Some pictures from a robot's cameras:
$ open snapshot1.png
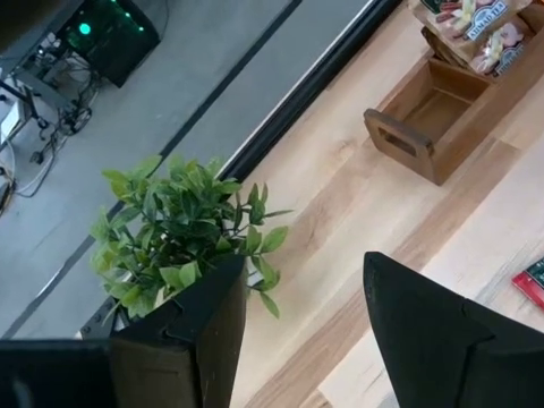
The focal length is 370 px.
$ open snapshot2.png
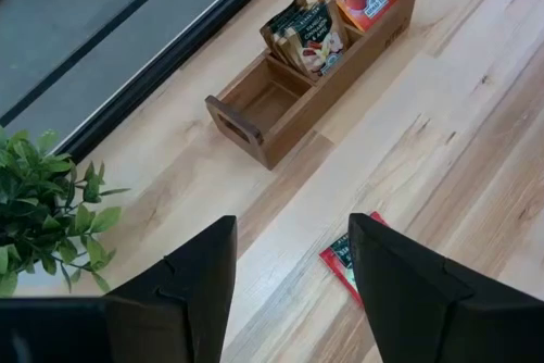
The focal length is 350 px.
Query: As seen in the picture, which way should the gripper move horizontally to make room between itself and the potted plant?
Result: Right
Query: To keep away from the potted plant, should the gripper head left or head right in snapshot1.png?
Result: Right
